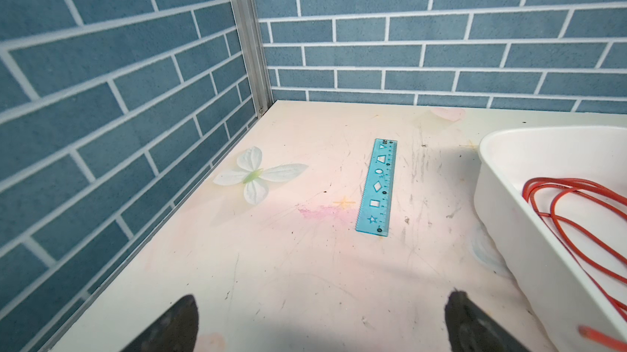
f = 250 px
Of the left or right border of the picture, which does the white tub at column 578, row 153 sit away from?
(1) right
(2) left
2
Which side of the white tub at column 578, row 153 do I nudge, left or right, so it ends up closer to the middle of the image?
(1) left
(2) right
2
